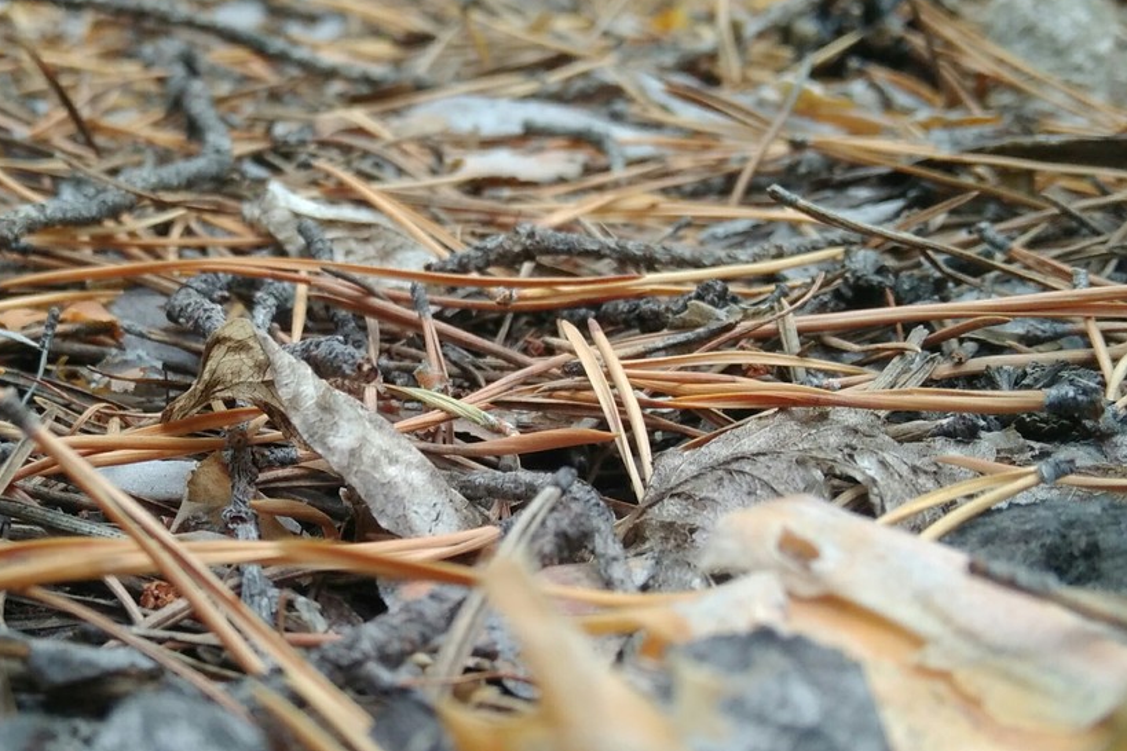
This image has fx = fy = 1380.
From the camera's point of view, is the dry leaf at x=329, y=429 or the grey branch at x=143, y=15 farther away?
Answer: The grey branch.
